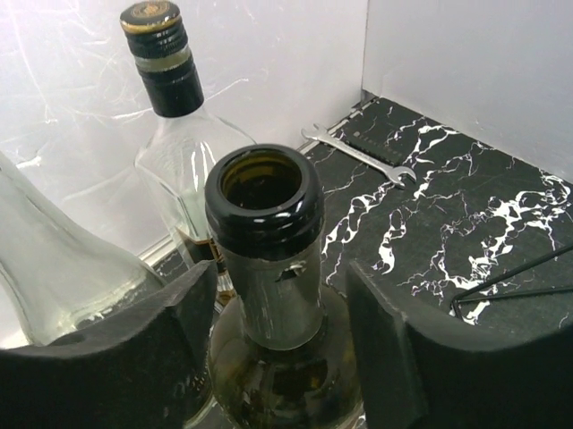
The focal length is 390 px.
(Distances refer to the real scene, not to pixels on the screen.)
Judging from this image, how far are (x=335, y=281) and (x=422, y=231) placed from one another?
117 millimetres

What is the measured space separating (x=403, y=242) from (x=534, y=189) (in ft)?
0.596

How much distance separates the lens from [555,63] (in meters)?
0.409

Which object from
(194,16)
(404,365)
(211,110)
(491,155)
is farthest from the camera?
(491,155)

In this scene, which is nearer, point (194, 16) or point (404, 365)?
point (404, 365)

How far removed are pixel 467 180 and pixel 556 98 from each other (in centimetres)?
12.5

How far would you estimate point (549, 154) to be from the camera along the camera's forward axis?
0.464m

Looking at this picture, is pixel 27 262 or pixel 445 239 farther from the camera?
pixel 445 239

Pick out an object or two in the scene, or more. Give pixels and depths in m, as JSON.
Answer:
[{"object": "wrench", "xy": [357, 152], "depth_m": 0.513}, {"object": "capped bottle", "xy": [175, 107], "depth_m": 0.211}]

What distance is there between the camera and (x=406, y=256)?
0.411m

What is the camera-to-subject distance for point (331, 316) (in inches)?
5.63

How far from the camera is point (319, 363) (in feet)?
0.464

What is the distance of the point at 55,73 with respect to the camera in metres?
0.314

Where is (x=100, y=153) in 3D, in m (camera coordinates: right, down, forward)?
(-0.183, -0.060, 0.380)

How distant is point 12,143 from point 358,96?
49.3 centimetres

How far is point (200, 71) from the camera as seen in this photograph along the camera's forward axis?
16.02 inches

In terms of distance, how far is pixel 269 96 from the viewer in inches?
19.62

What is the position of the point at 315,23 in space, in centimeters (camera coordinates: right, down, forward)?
(3.6, -23.9, 48.5)
